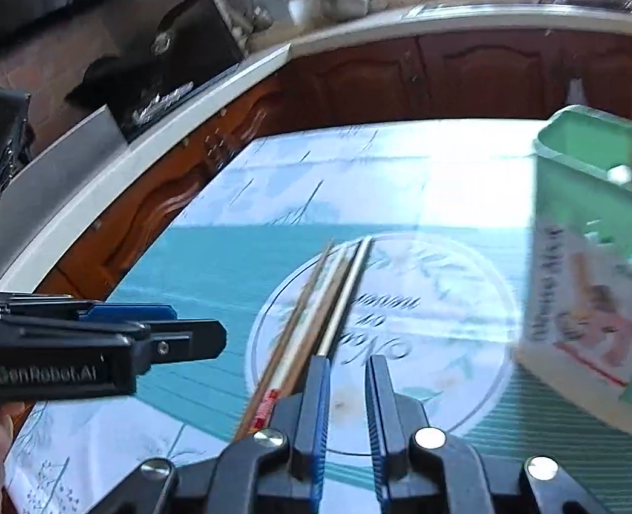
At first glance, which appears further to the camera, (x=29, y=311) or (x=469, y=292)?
(x=469, y=292)

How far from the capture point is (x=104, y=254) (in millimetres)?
507

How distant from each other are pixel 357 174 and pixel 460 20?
60.8 cm

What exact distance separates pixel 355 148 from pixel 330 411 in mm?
364

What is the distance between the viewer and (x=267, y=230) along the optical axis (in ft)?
1.31

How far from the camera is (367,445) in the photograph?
0.639 feet

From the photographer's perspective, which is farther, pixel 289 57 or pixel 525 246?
pixel 289 57

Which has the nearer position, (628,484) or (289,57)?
(628,484)

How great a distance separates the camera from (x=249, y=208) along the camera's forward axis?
1.479ft

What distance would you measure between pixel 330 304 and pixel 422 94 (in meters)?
0.78

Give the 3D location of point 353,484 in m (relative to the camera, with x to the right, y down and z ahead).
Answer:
(0.019, 0.127, 0.179)

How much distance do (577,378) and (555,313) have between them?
4.4cm

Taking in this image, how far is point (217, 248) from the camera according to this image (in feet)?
1.33

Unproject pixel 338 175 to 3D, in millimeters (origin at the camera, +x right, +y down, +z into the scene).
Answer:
(26, -99, 443)

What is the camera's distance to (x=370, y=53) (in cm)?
84.3

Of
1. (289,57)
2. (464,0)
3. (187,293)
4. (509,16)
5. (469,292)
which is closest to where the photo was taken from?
(469,292)

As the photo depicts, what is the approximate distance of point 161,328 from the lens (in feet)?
0.51

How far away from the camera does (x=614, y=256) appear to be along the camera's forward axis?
108 millimetres

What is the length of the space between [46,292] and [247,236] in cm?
31.1

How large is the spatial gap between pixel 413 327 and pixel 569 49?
84.3 cm

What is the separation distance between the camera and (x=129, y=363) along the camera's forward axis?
10.8 cm

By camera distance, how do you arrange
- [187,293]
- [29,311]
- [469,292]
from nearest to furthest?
[29,311], [469,292], [187,293]

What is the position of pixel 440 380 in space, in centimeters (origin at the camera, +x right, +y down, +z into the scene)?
(7.6, 7.6, 21.0)
